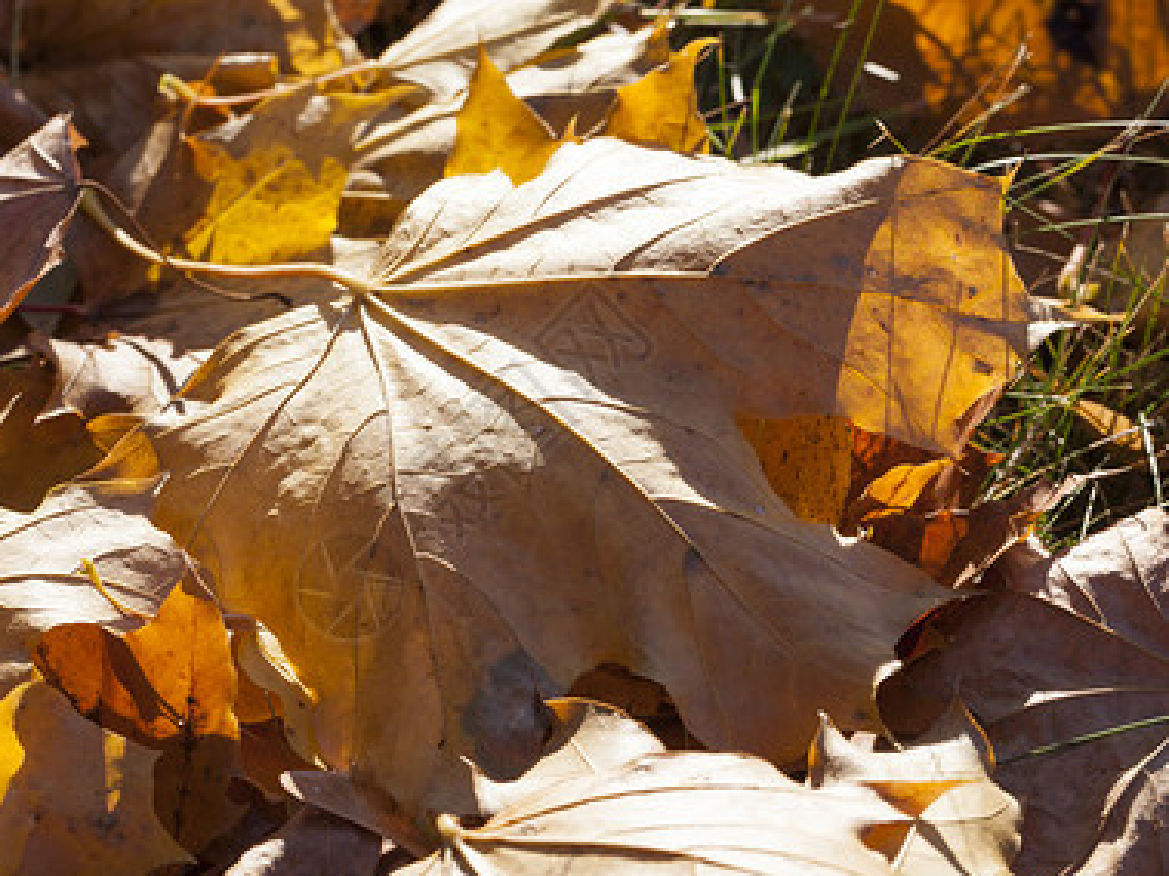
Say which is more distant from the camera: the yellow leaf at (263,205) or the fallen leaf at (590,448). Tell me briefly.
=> The yellow leaf, by depth.
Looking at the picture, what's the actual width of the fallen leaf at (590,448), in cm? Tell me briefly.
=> Around 13.5 centimeters, I'd say.
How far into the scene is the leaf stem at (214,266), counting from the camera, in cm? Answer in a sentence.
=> I'd say 39.8 centimeters.
